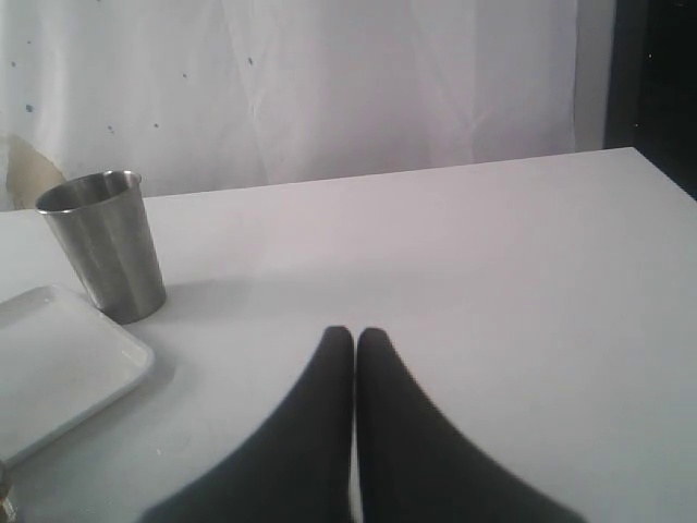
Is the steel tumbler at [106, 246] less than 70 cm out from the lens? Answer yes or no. yes
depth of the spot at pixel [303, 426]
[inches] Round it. 3
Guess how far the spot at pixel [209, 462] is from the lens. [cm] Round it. 34
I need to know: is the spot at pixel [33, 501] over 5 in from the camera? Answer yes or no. yes
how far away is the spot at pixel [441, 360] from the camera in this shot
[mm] 395
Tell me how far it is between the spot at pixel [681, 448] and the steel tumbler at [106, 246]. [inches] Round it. 17
